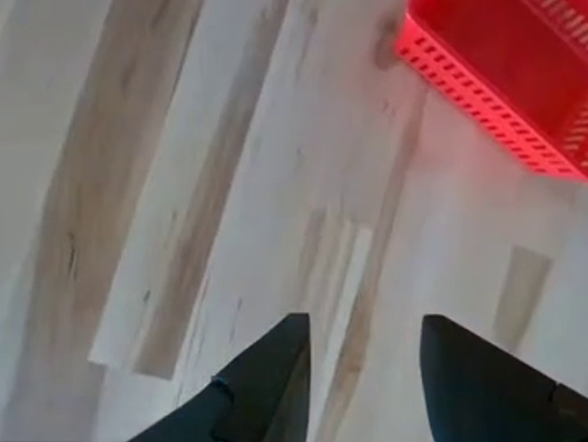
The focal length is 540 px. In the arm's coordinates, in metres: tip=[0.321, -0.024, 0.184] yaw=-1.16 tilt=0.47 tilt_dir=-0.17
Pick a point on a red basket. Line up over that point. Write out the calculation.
Red basket: at (547, 52)
Where the gripper would land: (251, 294)
Offset right in the image ≈ 0.193 m
Offset up in the image ≈ 0.156 m
Image right, in the arm's axes = (cos(yaw), sin(yaw)) = (cos(-1.16), sin(-1.16)) = (0.399, -0.917)
Image up, in the arm's axes = (-sin(yaw), cos(yaw)) = (0.917, 0.399)
Move = offset right * image right + offset up * image up = 0.193 * (0.399, -0.917) + 0.156 * (0.917, 0.399) = (0.220, -0.115) m
Goal = tip + move = (0.321, -0.024) + (0.220, -0.115) = (0.541, -0.139) m
Distance to move = sqrt(0.220^2 + (-0.115)^2) = 0.248 m
Already lined up (within 0.02 m)? 0.248 >= 0.02, so no
